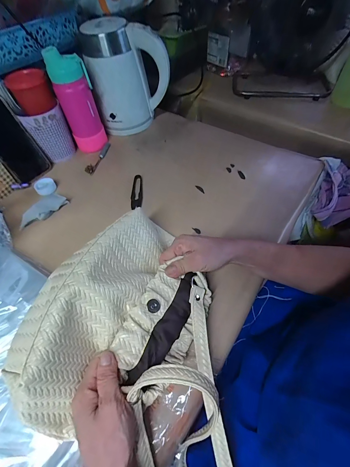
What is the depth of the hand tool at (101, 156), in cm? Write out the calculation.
Edges: (108, 142), (87, 173)
True size across the view ≈ 9.3 cm
Size in pixels = sqrt((108 - 87)^2 + (173 - 142)^2) = 37 px
Focal length ≈ 240 px
Depth = focal length * true size / size in pixels = 240 * 9.3 / 37 = 60.3 cm
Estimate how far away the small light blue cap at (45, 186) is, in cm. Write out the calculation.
Edges: (33, 186), (57, 186)
True size across the view ≈ 5.2 cm
Size in pixels = 57 - 33 = 24 px
Depth = focal length * true size / size in pixels = 240 * 5.2 / 24 = 52.0 cm
